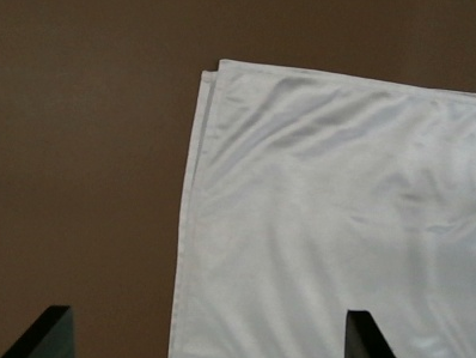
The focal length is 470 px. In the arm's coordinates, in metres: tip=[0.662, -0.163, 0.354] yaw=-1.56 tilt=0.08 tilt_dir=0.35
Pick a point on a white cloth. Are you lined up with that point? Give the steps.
White cloth: at (449, 213)
Going straight down, the gripper lands at: (240, 208)
Offset right in the picture ≈ 0.232 m
Offset up in the picture ≈ -0.011 m
Picture right, in the arm's axes = (cos(yaw), sin(yaw)) = (cos(-1.56), sin(-1.56)) = (0.011, -1.000)
Picture up, in the arm's axes = (-sin(yaw), cos(yaw)) = (1.000, 0.011)
Move = offset right * picture right + offset up * picture up = 0.232 * (0.011, -1.000) + (-0.011) * (1.000, 0.011) = (-0.008, -0.232) m
New position = tip + move = (0.662, -0.163) + (-0.008, -0.232) = (0.654, -0.395) m
Length of the move = sqrt((-0.008)^2 + (-0.232)^2) = 0.232 m
Lined up (within 0.02 m)? 0.232 >= 0.02, so no
